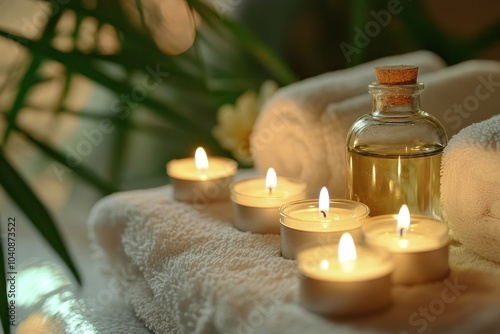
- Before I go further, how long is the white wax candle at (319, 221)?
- My estimate is 4.1 centimeters.
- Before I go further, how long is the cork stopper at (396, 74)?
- My estimate is 2.0 centimeters.
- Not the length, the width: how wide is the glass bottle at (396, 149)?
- Roughly 4.8 centimeters.
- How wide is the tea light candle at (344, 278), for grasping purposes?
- 3.8 centimeters or so.
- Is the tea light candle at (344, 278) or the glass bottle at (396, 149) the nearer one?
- The tea light candle is in front.
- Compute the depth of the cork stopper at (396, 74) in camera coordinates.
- Estimated at 53.3 centimeters.
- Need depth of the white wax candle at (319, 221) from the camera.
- I'd estimate 52.1 centimeters.
